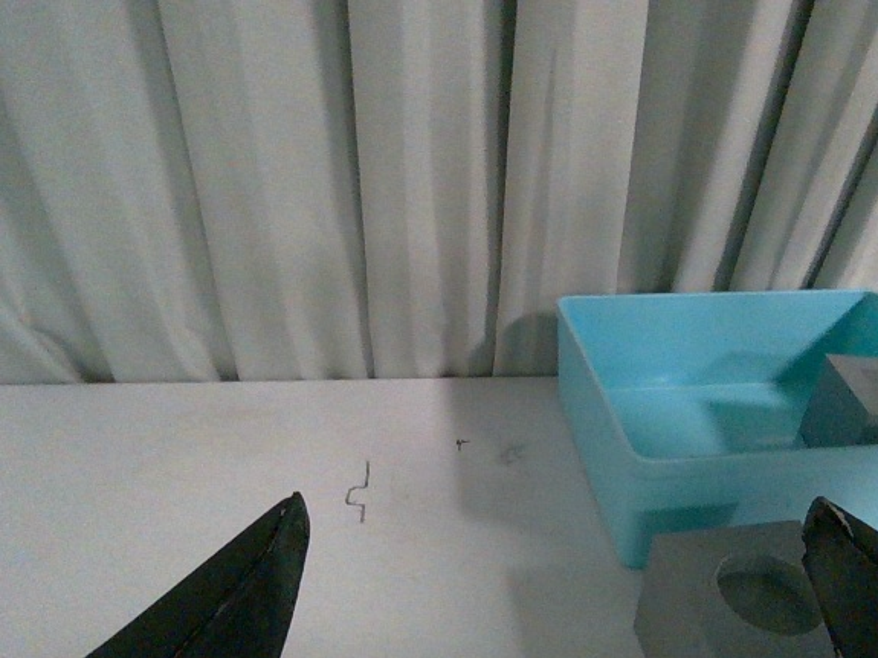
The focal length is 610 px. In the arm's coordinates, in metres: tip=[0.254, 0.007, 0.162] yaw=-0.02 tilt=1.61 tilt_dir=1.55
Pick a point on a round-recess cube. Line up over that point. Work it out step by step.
Round-recess cube: pixel (748, 617)
Where the gripper would land: below the image
Gap right in the image ~ 0.129 m
Gap up in the image ~ 0.133 m
Image right, in the arm's axes = (cos(yaw), sin(yaw)) = (cos(-0.02), sin(-0.02)) = (1.000, -0.020)
Image up, in the arm's axes = (-sin(yaw), cos(yaw)) = (0.020, 1.000)
Move = gap right * image right + gap up * image up = 0.129 * (1.000, -0.020) + 0.133 * (0.020, 1.000) = (0.132, 0.130) m
New position = tip + move = (0.254, 0.007) + (0.132, 0.130) = (0.386, 0.137) m
Length of the move = sqrt(0.132**2 + 0.130**2) = 0.185 m
Already lined up (within 0.02 m)? 0.185 >= 0.02, so no
